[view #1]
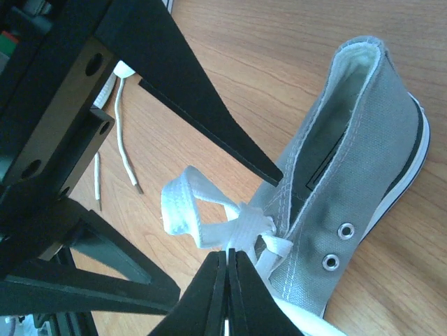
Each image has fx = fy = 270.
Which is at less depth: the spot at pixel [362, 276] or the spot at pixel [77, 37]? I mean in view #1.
spot at pixel [77, 37]
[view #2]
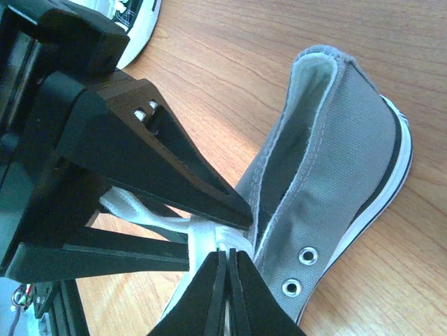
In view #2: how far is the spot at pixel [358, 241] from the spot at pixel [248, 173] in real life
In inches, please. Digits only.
2.8
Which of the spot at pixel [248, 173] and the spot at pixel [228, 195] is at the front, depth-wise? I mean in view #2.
spot at pixel [228, 195]
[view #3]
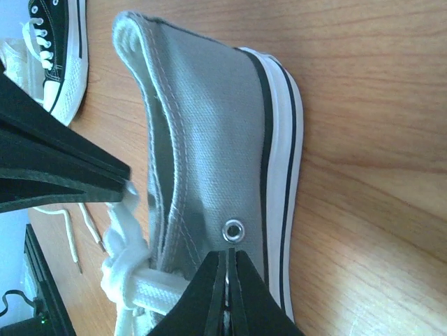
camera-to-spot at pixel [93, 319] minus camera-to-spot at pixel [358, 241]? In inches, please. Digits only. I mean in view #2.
6.3
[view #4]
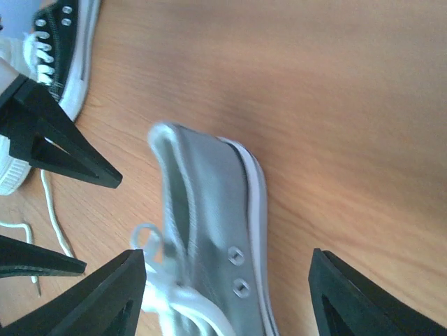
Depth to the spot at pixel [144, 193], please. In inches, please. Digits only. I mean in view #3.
9.3
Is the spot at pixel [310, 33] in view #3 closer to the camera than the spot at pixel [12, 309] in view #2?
Yes
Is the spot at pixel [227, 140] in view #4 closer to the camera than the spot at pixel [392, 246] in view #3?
No
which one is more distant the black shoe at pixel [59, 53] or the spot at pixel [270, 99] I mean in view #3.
black shoe at pixel [59, 53]
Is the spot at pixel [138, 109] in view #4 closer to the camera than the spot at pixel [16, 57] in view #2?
No
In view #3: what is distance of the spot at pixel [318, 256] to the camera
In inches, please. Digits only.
4.8
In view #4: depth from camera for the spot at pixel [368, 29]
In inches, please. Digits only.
7.1
